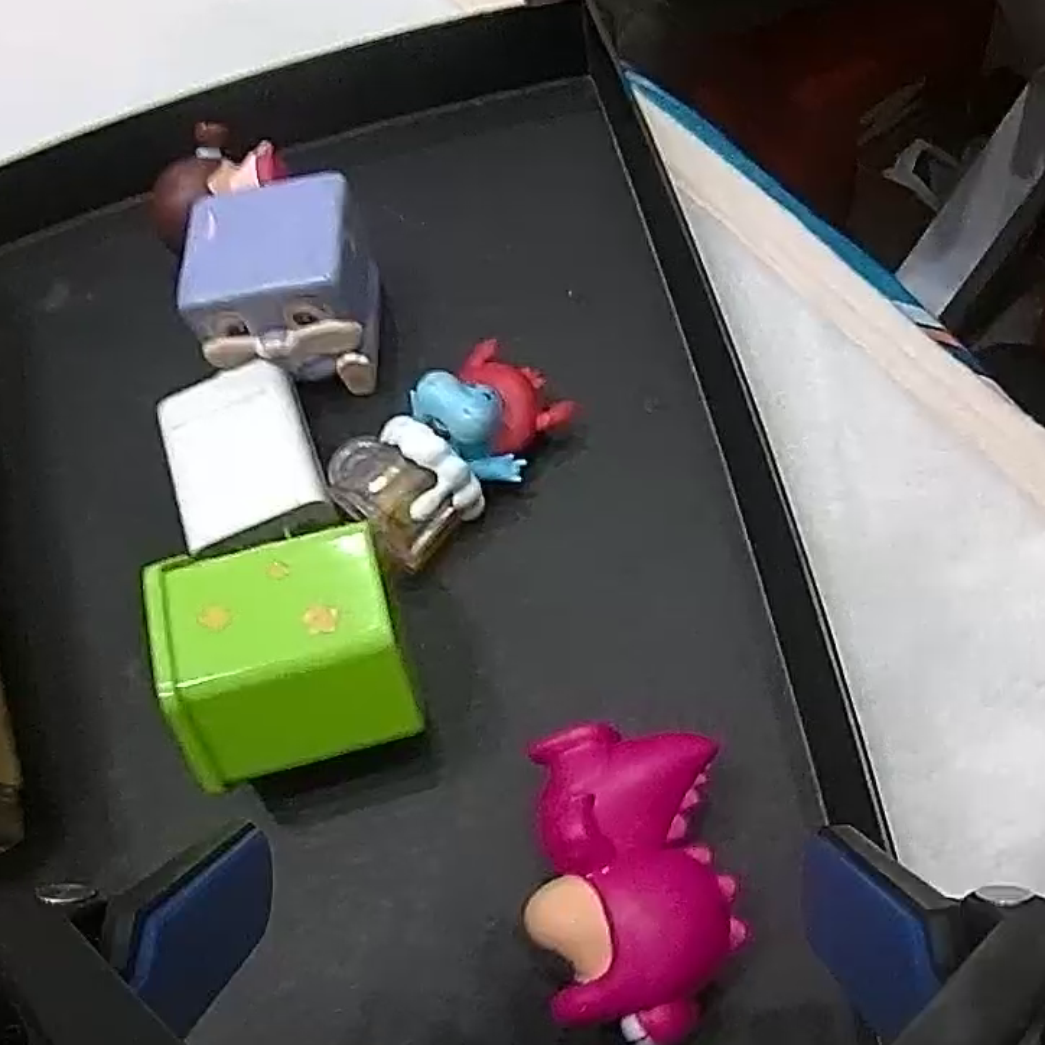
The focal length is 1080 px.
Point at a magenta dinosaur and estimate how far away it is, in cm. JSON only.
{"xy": [637, 884], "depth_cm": 20.1}
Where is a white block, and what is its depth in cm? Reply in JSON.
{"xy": [241, 465], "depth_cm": 26.0}
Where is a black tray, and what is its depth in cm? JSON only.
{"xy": [625, 435], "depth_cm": 27.4}
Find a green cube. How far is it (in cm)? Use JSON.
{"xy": [277, 645], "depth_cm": 20.9}
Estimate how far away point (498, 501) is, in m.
0.27
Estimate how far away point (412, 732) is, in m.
0.23
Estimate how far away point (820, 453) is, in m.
0.26
